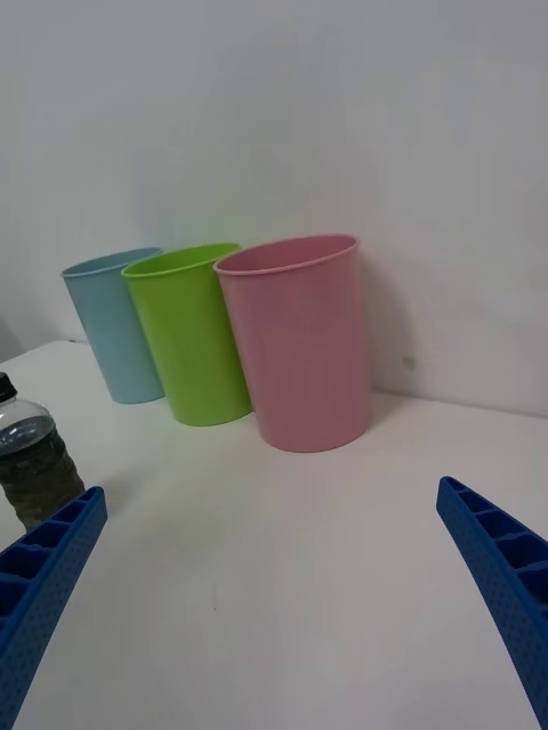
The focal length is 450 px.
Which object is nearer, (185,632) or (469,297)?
(185,632)

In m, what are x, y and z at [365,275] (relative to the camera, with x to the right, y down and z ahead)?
(0.122, -0.118, 0.569)

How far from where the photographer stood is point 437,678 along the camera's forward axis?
285mm

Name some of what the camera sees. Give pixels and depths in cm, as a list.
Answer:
- bottle [27, 456]: 42.0 cm
- pink bin [297, 343]: 46.3 cm

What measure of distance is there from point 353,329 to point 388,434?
0.454 feet

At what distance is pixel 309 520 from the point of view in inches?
16.95

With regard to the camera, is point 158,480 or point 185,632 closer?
point 185,632

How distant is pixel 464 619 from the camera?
31.5 cm

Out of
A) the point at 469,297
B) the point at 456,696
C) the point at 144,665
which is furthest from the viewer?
the point at 469,297

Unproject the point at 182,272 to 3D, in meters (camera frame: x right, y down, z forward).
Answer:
(-0.102, -0.113, 0.526)

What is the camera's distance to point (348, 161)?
20.45 inches

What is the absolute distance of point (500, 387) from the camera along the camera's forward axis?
0.53 metres

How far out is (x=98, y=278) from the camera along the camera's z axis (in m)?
0.63

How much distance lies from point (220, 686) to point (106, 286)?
0.51m

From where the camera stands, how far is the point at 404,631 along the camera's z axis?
316 mm

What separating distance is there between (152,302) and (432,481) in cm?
37.6

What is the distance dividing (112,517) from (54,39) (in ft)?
2.43

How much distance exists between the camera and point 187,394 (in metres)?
0.61
